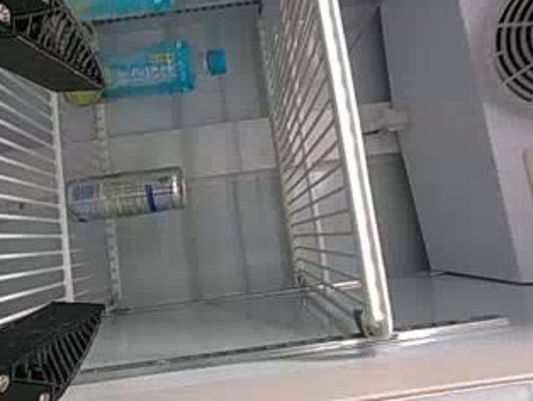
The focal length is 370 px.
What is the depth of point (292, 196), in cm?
57.0
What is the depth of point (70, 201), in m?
0.421
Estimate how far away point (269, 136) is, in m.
0.592
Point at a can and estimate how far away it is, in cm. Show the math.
Position in the image: (133, 192)
Edge pixels: (68, 203), (183, 186)
Size in pixels = sqrt((183 - 68)^2 + (203 - 186)^2) = 116 px
Physical size ≈ 13.3 cm
Distance = focal length * physical size / size in pixels = 370 * 13.3 / 116 = 42.4 cm
